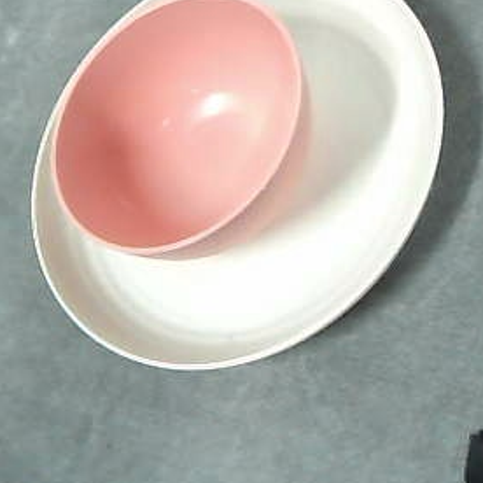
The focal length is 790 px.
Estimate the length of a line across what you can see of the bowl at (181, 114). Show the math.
True size ≈ 11.8 cm
Edge pixels: (75, 222), (277, 20)
Size in the image = √((277 − 75)² + (222 − 20)²) = 286 px
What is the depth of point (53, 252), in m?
0.384
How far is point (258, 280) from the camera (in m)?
0.345
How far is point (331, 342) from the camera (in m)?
0.328
